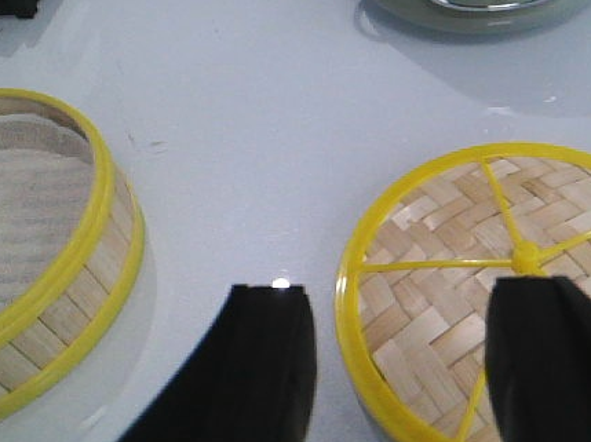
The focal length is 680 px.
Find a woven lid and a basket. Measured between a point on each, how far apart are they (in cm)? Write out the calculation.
Woven lid: pixel (485, 214), depth ≈ 40.6 cm
Basket: pixel (44, 214), depth ≈ 43.5 cm
Offset across the image ≈ 27.7 cm
Depth offset = 43.5 − 40.6 = 2.9 cm
Distance = √(offset across the image² + depth offset²) = √(27.7² + 2.9²) = 27.9 cm
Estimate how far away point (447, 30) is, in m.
0.542
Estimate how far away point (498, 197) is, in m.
0.417
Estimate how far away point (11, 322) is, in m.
0.351
